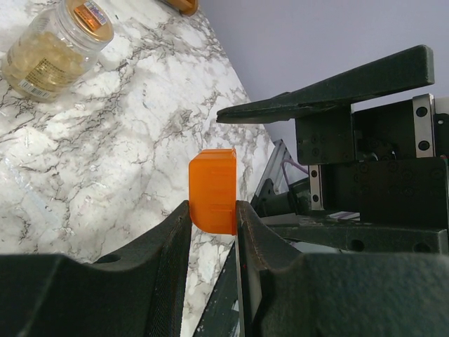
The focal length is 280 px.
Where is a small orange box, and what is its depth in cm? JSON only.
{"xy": [212, 170], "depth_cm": 13.0}
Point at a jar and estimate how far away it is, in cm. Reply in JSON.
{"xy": [59, 45], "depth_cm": 20.6}
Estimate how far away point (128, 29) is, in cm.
39.4
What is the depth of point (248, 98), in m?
0.719
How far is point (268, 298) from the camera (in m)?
0.051
